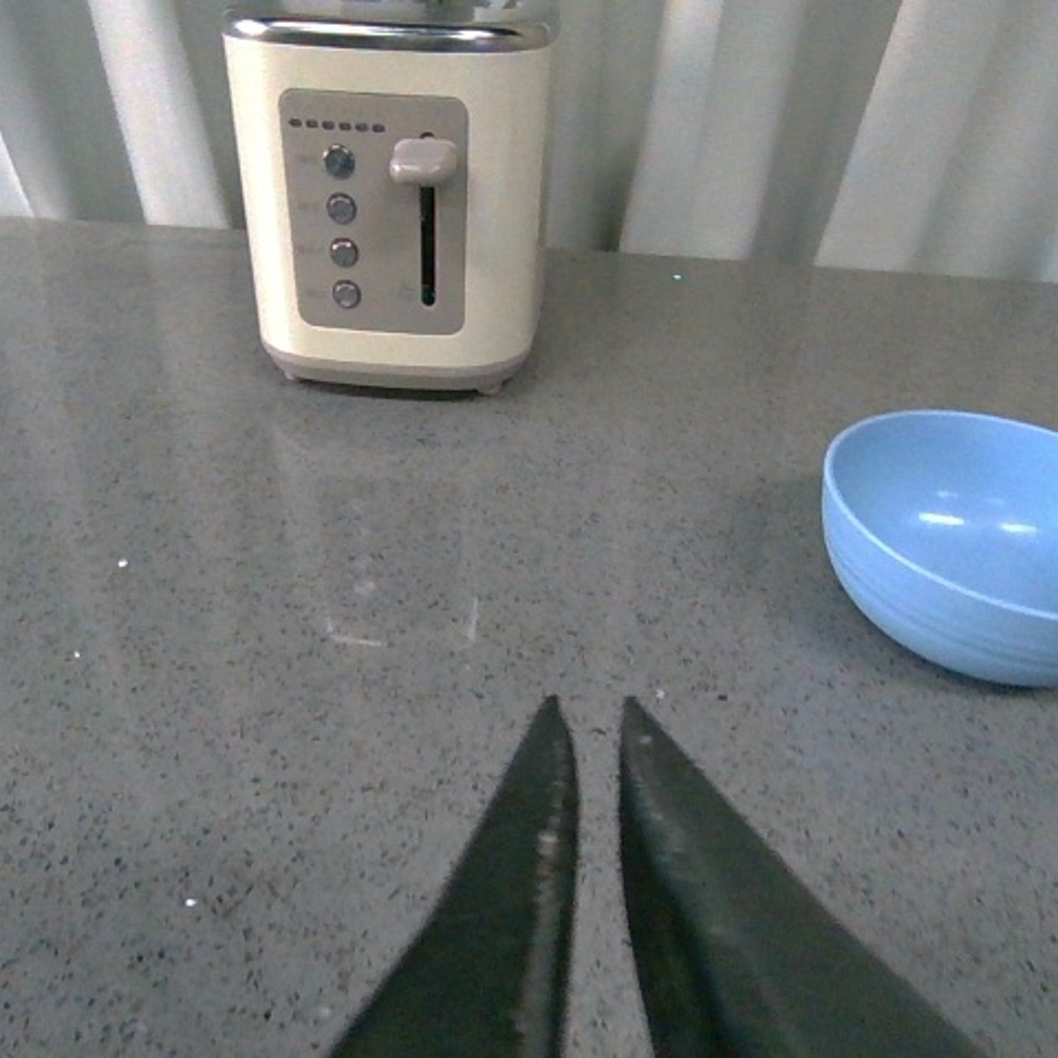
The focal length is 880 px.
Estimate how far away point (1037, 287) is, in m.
0.685
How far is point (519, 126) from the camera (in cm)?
38.8
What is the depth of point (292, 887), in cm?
23.8
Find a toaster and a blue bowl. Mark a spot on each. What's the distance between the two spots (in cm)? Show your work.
Toaster: at (391, 120), depth ≈ 38.0 cm
Blue bowl: at (1028, 560), depth ≈ 34.8 cm
Difference in the image plane ≈ 32.1 cm
Depth difference = 38.0 − 34.8 = 3.2 cm
Distance = √(difference in the image plane² + depth difference²) = √(32.1² + 3.2²) = 32.3 cm
